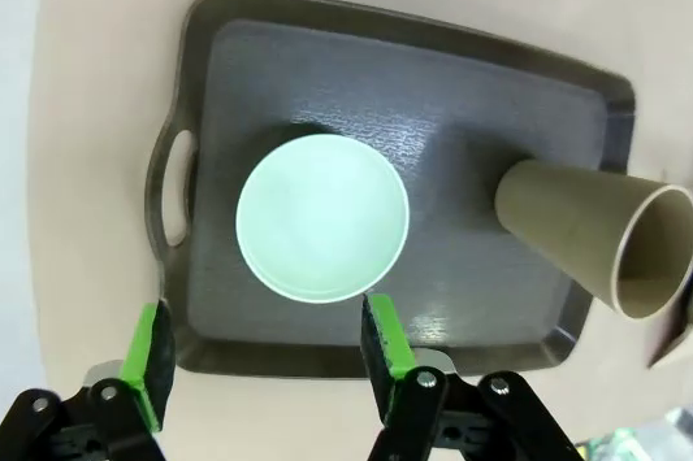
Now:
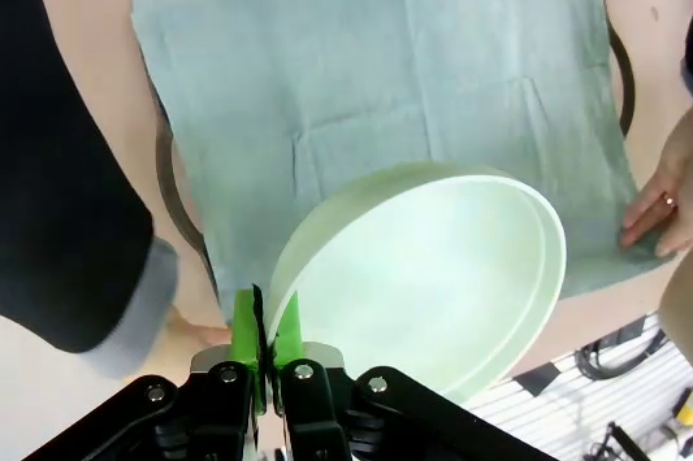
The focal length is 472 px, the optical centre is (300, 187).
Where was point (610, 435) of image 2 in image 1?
out of view
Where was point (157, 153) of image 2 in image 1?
[155, 145]
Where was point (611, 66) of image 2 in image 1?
hidden
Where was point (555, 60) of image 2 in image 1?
hidden
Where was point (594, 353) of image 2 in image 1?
out of view
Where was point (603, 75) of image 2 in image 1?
hidden
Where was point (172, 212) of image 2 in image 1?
[148, 211]
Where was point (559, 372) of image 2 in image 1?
out of view
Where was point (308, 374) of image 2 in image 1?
on the gripper
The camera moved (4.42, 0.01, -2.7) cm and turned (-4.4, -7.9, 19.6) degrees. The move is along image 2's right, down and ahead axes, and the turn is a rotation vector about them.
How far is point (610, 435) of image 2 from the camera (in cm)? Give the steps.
Match in image 1: out of view, so can't triangulate
Depth ≈ 61.9 cm
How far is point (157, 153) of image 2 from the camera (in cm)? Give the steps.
Match in image 1: (155, 145)
Lens distortion: small
Without the rotation = (155, 145) rotated by (4.4, 7.9, -19.6) degrees = (210, 150)
Parallax in x = 210 − 157 = 53 px
Pixels from centre = 210 − 300 = -90 px
Depth = (focal length × move right − pixels from centre × move ahead) ÷ parallax = (472 × 4.42 − (-90) × (-2.7)) ÷ 53 = (2086.24 − 243) ÷ 53 = 1843.24 ÷ 53 = 34.8 cm
